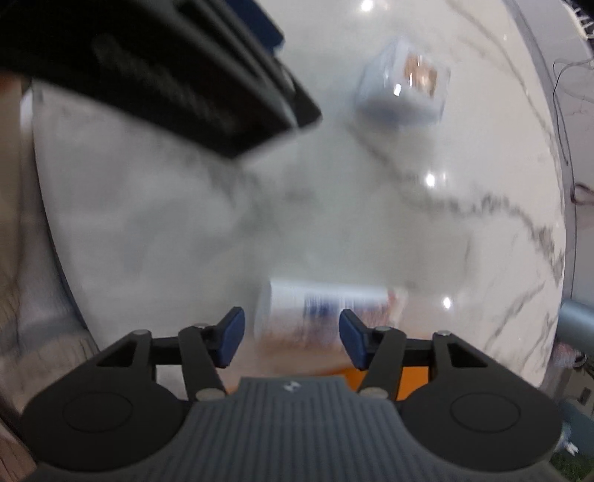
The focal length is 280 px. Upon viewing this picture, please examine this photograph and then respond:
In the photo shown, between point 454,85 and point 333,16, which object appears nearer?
point 333,16

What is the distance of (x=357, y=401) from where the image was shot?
2.04 inches

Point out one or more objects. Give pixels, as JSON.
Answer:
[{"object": "orange box", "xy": [416, 378]}]

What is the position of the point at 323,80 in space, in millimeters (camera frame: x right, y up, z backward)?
(23, 129, -183)

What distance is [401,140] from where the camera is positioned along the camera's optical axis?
0.203m

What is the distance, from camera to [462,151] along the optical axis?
0.217 m

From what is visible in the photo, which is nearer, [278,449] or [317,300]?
[278,449]

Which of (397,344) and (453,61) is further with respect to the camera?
(453,61)

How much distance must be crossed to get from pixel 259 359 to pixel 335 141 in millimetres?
181

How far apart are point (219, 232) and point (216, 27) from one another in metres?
0.155

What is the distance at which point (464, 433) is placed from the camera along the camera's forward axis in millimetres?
39

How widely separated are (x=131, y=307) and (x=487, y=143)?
36.4 cm

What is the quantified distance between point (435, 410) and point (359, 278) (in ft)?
0.563

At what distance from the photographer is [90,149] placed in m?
0.161

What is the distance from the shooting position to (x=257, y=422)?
4.6 cm

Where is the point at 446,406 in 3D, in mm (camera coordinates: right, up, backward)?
(34, -35, -48)

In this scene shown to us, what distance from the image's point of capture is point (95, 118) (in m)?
0.156

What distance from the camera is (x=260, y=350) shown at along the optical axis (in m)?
0.212
